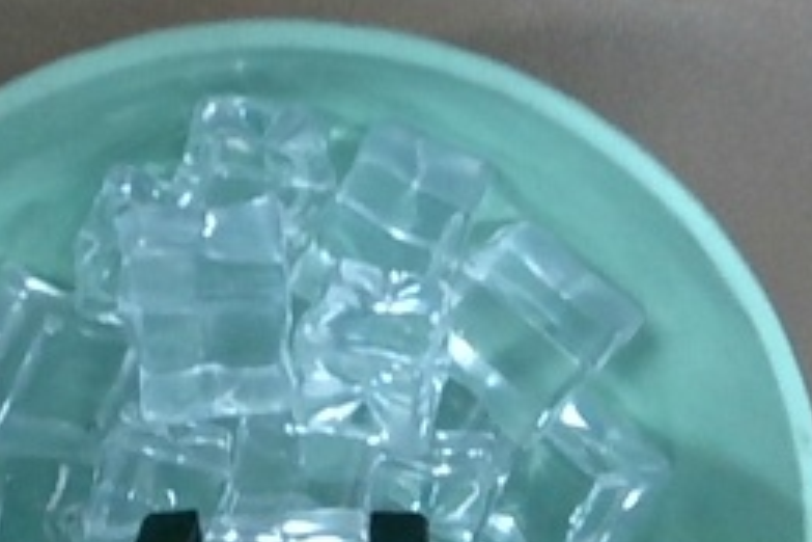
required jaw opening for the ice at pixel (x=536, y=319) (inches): 0.9
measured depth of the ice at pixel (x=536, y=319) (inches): 6.7
